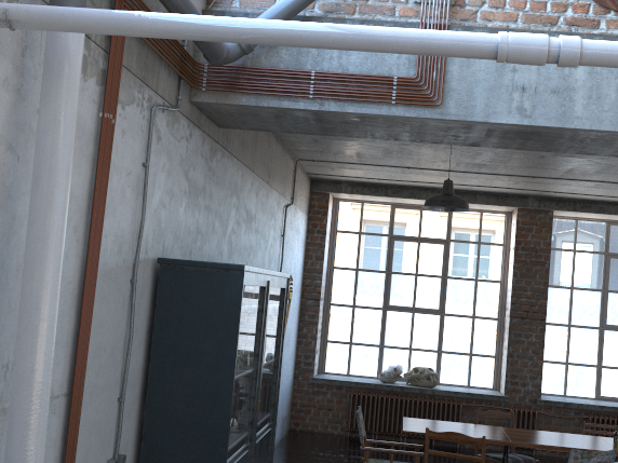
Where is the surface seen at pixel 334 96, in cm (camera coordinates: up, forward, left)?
(94, 665, -18)

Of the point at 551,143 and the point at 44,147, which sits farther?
the point at 551,143

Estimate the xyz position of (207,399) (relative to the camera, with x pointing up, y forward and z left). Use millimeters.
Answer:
(-1057, 6060, 634)

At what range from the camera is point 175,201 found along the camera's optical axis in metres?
6.62

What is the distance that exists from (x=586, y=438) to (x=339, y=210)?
22.3 feet

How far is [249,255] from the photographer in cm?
981

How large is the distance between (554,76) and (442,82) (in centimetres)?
77

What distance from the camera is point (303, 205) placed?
46.5 ft

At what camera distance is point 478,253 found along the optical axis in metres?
15.5

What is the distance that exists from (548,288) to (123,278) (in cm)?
1019

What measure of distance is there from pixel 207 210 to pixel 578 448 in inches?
169

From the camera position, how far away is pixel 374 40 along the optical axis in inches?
134

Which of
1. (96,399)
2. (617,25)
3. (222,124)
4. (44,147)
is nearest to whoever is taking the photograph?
(44,147)

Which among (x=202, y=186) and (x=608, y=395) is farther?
(x=608, y=395)

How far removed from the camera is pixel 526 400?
14.5m

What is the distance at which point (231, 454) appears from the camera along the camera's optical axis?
642 cm

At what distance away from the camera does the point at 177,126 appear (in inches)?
256

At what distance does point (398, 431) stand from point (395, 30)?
39.1 feet

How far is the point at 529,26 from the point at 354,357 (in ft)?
31.6

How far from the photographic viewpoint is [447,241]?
15.5 meters

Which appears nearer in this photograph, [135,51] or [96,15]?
[96,15]

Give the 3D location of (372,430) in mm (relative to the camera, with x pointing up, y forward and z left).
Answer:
(-2994, 14508, -954)

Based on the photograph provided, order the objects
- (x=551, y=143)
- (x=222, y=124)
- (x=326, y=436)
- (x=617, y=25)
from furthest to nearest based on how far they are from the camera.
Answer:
1. (x=326, y=436)
2. (x=222, y=124)
3. (x=551, y=143)
4. (x=617, y=25)
